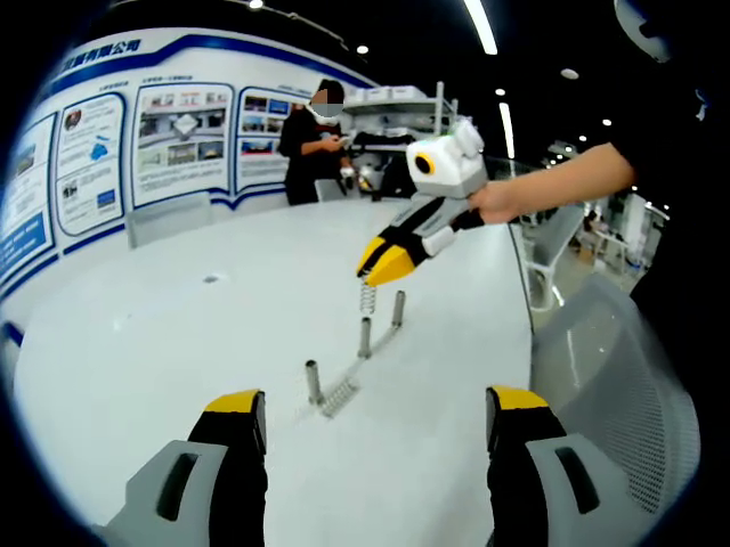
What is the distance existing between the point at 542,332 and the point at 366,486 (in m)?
0.359

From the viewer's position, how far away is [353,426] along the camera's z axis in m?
0.206

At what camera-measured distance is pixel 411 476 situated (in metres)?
0.158

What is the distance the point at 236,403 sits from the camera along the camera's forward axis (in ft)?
0.271

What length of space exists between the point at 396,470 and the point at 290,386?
5.74 inches

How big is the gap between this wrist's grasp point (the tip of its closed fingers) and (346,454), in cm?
12.1

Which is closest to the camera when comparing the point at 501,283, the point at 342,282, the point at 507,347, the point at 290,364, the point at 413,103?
the point at 290,364

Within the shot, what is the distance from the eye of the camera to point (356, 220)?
1.003 metres

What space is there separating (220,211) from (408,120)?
2.984m

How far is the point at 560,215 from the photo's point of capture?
107.5 centimetres

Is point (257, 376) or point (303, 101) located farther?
point (303, 101)

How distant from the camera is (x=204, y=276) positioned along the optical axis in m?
0.455

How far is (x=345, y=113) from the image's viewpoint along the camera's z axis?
2.784 meters

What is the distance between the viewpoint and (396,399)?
24.2cm

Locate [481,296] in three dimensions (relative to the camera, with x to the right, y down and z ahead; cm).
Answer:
(23.2, 3.6, 46.8)

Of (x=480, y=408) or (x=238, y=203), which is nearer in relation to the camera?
(x=480, y=408)

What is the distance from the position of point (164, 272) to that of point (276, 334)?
16.58 inches

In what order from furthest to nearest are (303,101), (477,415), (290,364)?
(303,101) → (290,364) → (477,415)

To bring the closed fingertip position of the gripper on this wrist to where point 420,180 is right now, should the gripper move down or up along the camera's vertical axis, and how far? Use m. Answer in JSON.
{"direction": "up", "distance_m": 0.172}

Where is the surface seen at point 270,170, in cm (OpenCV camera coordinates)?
(-105.6, -115.4, 221.5)

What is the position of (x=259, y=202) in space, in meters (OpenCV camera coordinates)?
(-1.170, -0.812, 2.259)

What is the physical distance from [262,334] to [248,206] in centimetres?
229.7

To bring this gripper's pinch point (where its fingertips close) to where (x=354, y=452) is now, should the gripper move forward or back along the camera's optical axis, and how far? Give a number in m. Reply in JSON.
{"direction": "forward", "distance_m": 0.064}

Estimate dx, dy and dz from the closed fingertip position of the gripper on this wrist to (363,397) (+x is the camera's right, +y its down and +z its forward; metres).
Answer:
(-0.012, 0.070, 0.127)

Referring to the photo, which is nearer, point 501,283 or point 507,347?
point 507,347

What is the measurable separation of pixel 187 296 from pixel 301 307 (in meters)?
0.244

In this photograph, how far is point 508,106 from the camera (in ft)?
10.796
